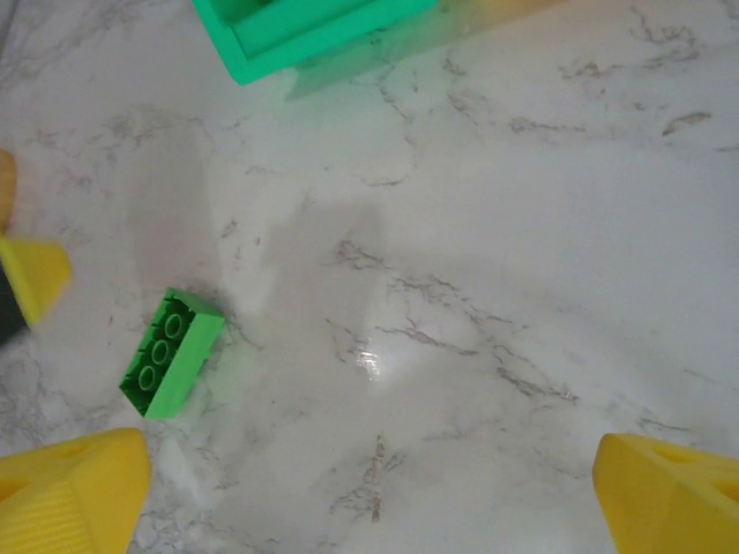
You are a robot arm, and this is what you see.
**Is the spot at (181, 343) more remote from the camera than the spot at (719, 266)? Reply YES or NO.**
YES

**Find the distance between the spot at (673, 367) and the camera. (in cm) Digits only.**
14.6

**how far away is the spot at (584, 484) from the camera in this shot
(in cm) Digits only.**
15.1

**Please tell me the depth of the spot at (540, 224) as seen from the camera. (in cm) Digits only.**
17.8

